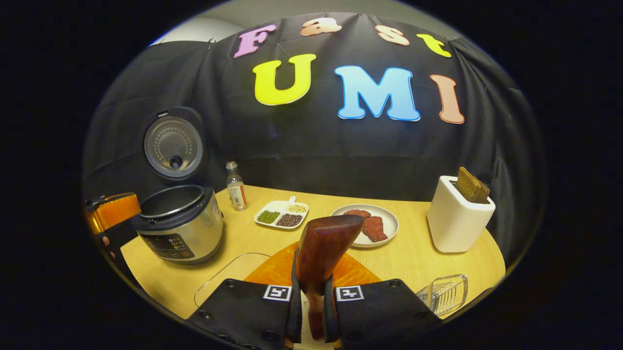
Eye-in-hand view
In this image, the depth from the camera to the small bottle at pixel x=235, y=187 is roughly 48 cm.
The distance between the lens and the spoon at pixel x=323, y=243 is 7 cm.
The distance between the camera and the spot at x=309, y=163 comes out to 65 cm.
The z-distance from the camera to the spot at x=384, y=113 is 51 cm.
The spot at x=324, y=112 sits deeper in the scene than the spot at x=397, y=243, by 25 cm.
